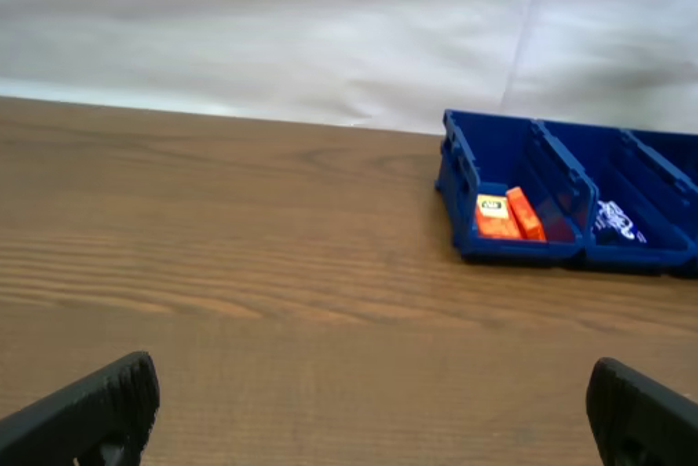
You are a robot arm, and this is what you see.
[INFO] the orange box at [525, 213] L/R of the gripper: right
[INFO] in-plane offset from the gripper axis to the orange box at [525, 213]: 14.2 cm right / 10.6 cm down
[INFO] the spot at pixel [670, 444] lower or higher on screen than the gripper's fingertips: lower
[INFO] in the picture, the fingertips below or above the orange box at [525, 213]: below
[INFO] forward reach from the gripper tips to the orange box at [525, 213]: 31.1 cm
